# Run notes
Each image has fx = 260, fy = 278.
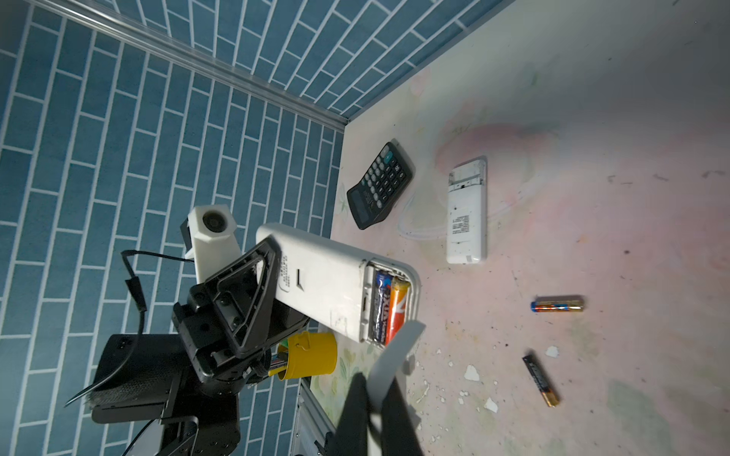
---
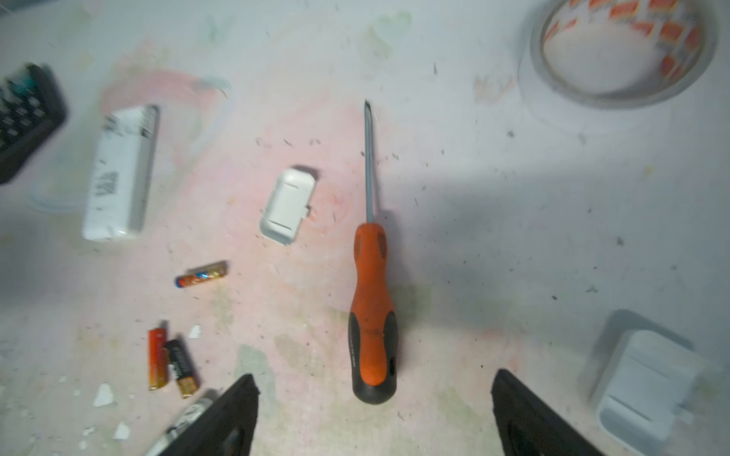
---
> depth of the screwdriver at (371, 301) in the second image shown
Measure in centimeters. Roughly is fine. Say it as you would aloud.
Fifteen centimetres.
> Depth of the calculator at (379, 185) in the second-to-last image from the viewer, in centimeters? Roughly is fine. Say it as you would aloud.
Fifty-one centimetres.
